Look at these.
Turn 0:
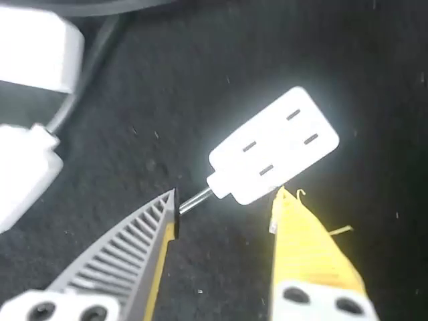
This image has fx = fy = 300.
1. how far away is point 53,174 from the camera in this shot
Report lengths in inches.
5.8
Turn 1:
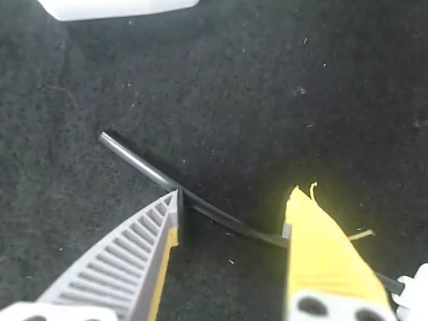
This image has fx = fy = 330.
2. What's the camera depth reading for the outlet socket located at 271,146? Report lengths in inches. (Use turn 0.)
4.8
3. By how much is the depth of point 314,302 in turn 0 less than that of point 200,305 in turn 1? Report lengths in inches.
2.6
